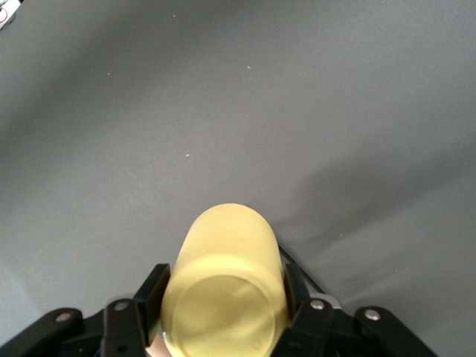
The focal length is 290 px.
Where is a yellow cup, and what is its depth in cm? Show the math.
Location: (225, 308)
Endpoints: (169, 280), (282, 280)
Span in pixels = 282 - 169 = 113 px
Physical span ≈ 5.1 cm
Distance from the camera = focal length × physical span / span in pixels = 290 × 5.1 / 113 = 13.1 cm
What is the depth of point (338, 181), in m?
0.333
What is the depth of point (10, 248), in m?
0.450
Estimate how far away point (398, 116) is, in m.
0.310
